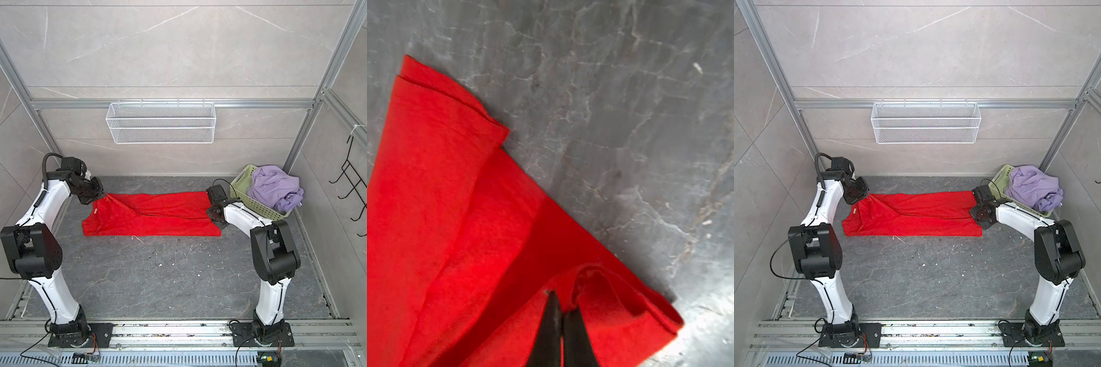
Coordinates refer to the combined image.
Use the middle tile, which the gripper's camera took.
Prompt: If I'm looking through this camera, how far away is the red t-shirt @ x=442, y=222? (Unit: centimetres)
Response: 19.2 cm

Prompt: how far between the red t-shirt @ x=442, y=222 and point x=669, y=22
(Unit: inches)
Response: 8.4 in

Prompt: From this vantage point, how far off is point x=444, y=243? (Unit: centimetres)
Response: 19.3 cm

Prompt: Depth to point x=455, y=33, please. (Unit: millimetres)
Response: 167 mm

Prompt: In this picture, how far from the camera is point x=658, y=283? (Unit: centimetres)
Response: 12.5 cm

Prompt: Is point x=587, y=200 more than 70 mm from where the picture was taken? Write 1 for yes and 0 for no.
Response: 1

